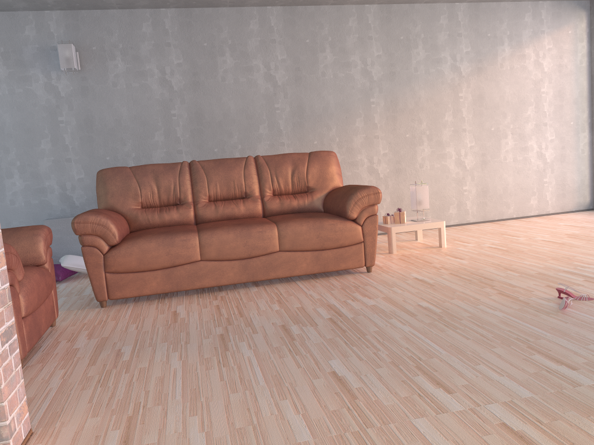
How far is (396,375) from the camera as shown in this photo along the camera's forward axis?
204 centimetres

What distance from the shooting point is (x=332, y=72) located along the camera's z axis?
17.8ft

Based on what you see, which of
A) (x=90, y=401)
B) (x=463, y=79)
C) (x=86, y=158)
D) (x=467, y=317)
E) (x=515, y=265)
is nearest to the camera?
(x=90, y=401)

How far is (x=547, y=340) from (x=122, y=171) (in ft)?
10.8

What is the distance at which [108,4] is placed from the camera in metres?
4.76

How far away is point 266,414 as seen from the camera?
181cm

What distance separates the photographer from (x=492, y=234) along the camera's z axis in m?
5.14

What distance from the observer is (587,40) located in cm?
605

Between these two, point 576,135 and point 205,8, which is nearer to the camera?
point 205,8

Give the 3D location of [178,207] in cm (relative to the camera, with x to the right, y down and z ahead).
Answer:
(-96, -12, 416)

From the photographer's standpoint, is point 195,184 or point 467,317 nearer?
point 467,317

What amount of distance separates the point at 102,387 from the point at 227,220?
212 cm

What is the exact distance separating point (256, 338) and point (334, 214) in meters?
1.69

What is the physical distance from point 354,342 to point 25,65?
4196 millimetres

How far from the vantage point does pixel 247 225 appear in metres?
3.71

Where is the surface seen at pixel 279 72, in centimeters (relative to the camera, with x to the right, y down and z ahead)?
(-18, -155, 531)

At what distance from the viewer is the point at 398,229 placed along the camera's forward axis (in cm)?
455

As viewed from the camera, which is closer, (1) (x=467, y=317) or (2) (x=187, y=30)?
(1) (x=467, y=317)

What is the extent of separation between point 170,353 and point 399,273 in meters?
1.91

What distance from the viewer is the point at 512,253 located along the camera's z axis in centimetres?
416

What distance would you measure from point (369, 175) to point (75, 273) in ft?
10.2

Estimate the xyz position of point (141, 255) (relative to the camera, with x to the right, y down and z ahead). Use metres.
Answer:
(-1.05, 0.22, 3.47)

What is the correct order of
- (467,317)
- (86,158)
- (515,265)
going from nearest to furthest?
(467,317) → (515,265) → (86,158)
